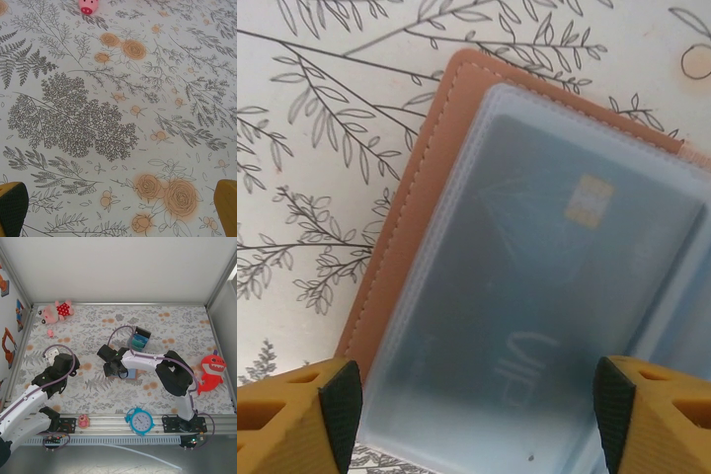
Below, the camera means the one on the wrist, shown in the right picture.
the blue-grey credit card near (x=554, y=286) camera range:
94 mm
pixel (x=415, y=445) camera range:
104 mm
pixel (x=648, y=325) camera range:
94 mm
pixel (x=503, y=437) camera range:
102 mm
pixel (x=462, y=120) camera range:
95 mm
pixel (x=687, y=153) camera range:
95 mm
